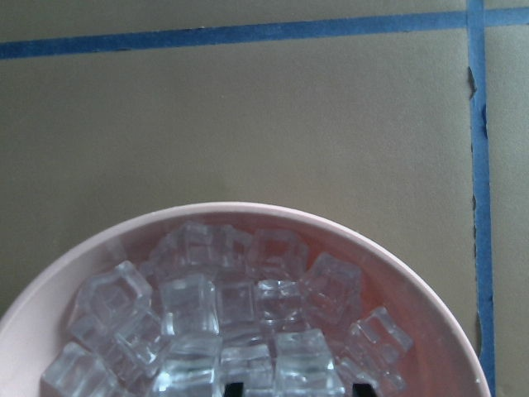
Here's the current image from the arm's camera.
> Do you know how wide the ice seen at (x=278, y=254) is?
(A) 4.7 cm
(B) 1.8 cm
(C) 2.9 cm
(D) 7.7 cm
C
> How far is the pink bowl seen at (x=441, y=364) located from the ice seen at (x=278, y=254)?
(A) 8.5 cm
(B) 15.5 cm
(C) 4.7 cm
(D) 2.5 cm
A
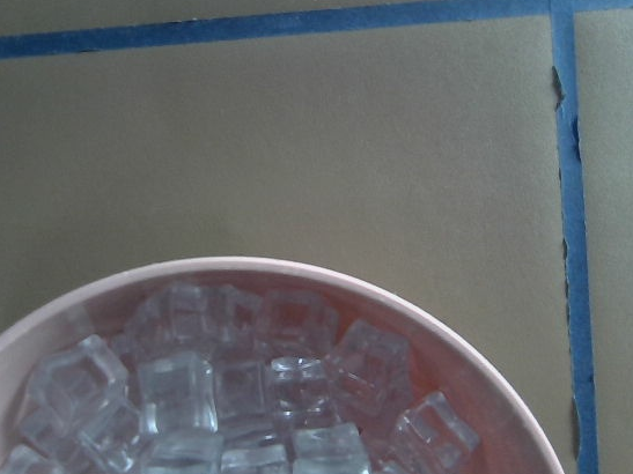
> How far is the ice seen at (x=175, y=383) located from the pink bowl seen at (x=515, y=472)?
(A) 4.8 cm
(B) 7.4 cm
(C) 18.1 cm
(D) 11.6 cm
D
